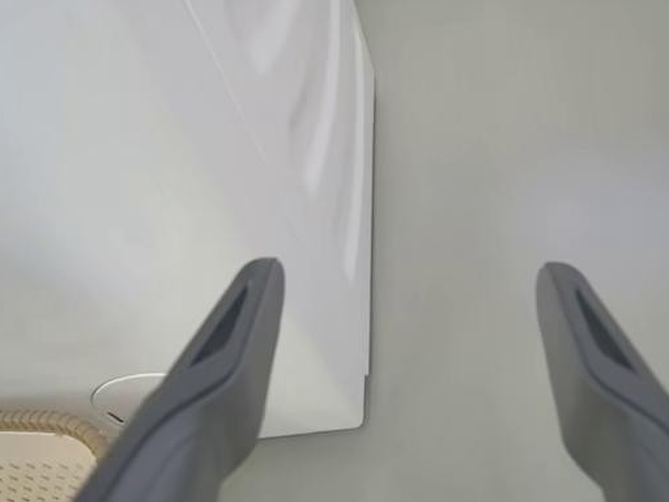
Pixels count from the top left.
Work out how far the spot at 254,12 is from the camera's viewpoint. 0.32 m
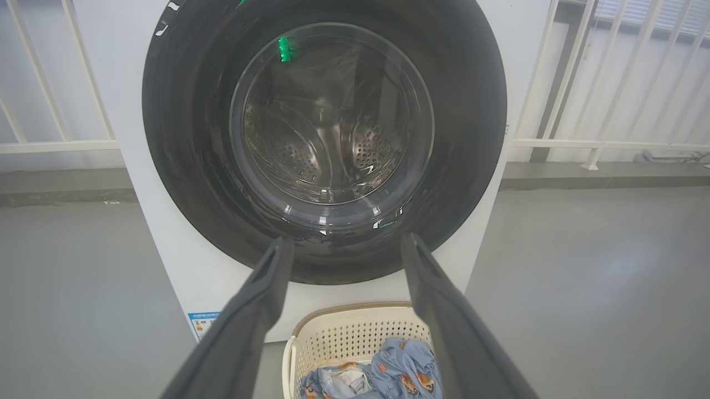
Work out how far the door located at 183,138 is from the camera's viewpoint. 0.34 m
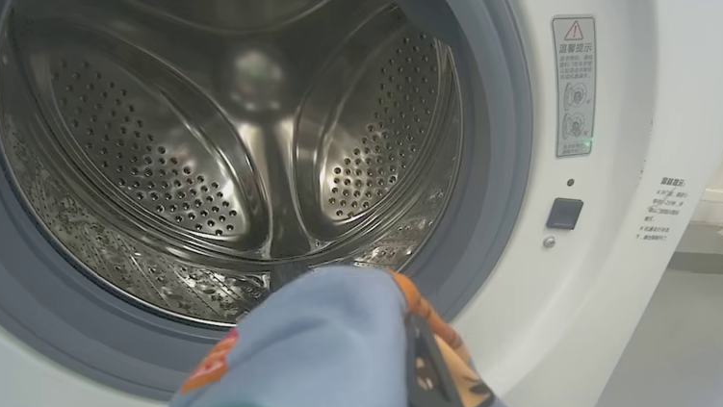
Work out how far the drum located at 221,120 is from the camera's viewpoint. 0.55 m
